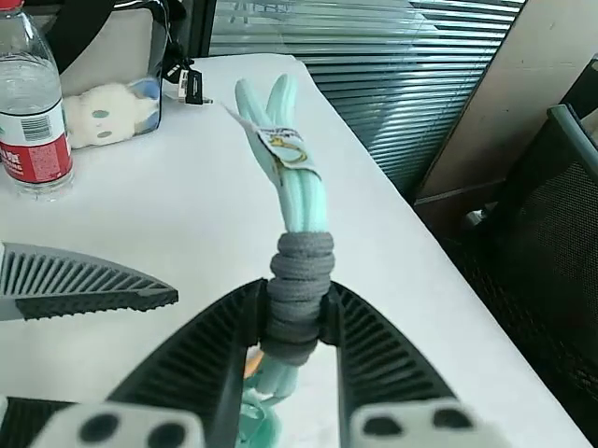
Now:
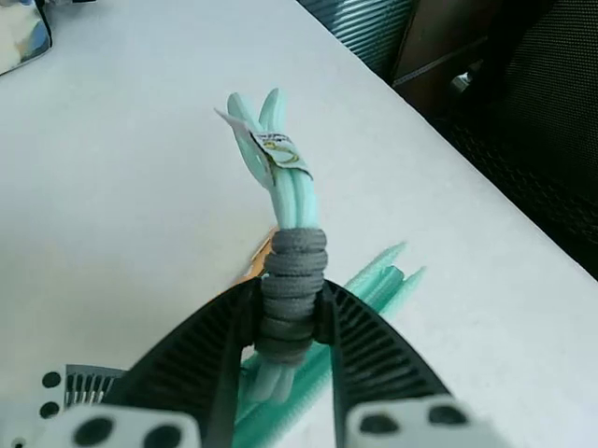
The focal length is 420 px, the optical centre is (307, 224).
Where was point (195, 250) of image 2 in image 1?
hidden
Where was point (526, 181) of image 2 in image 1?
[523, 315]
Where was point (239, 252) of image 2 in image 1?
hidden
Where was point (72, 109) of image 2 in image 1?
[163, 181]
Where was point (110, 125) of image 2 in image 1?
[190, 199]
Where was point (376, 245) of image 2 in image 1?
hidden
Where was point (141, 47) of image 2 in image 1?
[225, 142]
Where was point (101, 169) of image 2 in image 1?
[175, 232]
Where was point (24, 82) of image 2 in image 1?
[131, 152]
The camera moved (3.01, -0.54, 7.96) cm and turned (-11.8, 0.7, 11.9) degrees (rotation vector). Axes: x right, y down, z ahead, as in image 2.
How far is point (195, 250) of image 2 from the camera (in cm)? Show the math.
Match in image 1: hidden, so can't triangulate
Depth ≈ 36.5 cm
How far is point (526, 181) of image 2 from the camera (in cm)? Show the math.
Match in image 1: (523, 315)
Lens distortion: small
Without the rotation = (523, 315) rotated by (11.8, -0.7, -11.9) degrees = (519, 183)
Disparity in x = 519 − 526 = -7 px, too small to triangulate
Depth ≈ 64.7 cm
